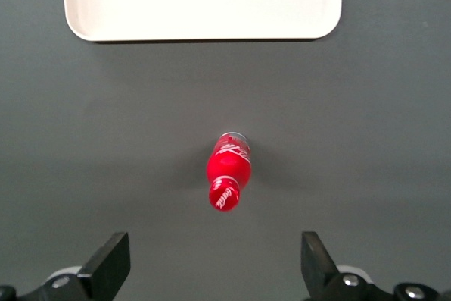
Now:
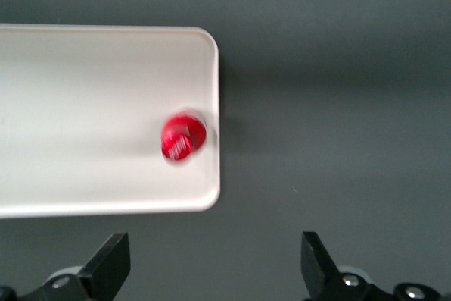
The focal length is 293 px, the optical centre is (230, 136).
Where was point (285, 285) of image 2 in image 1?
[398, 133]
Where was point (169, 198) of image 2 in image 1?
[278, 22]
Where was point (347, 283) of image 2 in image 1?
on the gripper
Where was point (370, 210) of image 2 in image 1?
out of view
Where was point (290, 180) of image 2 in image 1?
[413, 6]
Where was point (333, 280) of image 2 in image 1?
on the gripper
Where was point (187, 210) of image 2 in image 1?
[296, 37]
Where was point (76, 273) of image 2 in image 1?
on the gripper
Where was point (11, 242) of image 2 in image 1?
[120, 67]
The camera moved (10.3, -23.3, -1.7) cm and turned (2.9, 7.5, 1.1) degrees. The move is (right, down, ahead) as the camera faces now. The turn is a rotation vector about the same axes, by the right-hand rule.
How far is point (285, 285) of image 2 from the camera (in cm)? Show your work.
Match in image 1: (398, 133)
Lens distortion: small
With the camera's turn undone = (398, 133) rotated by (-2.9, -7.5, -1.1) degrees = (350, 145)
Disparity in y = 145 - 285 = -140 px
Pixels from centre = 145 - 136 = 9 px
Depth = (focal length · move down - pixels from centre · move ahead) / disparity = (293 · (-23.3) - 9 · (-1.7)) / (-140) = (-6826.9 - (-15.3)) / (-140) = -6811.6 / (-140) = 48.7 cm
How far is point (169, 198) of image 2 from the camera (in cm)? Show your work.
Match in image 1: (278, 22)
Lens distortion: small
With the camera's turn undone = (278, 22) rotated by (-2.9, -7.5, -1.1) degrees = (237, 40)
Disparity in y = 40 - 198 = -158 px
Pixels from centre = 40 - 136 = -96 px
Depth = (focal length · move down - pixels from centre · move ahead) / disparity = (293 · (-23.3) - (-96) · (-1.7)) / (-158) = (-6826.9 - 163.2) / (-158) = -6990.1 / (-158) = 44.2 cm
